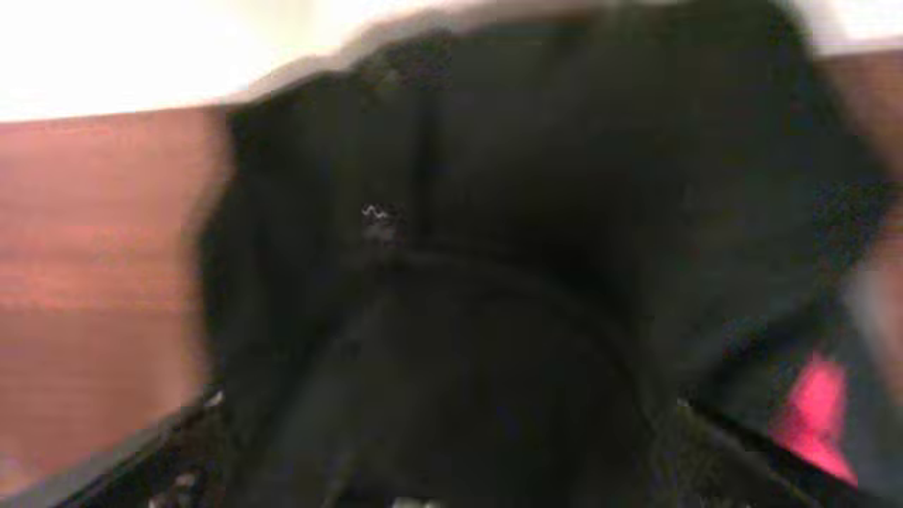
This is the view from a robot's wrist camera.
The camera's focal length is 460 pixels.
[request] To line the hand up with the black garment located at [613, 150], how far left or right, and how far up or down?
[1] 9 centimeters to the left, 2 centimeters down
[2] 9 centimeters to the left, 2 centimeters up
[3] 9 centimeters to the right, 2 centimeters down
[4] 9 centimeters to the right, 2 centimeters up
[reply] [4]
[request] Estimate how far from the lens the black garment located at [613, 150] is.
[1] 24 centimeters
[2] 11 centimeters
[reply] [1]
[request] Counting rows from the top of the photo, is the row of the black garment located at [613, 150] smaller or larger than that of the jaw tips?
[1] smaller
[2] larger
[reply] [1]
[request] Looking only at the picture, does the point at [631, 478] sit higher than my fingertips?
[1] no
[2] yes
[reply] [1]
